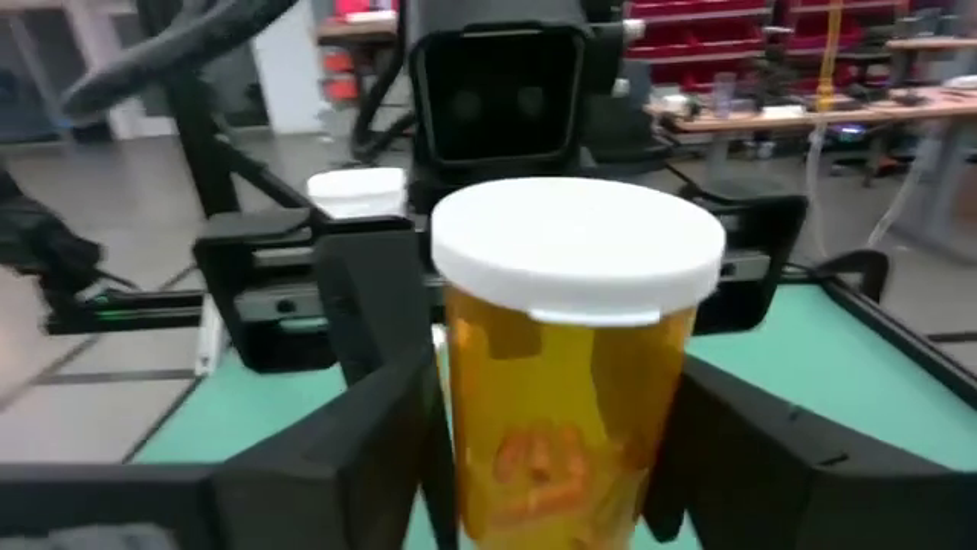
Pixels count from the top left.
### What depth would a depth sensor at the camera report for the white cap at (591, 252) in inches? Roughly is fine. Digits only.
3

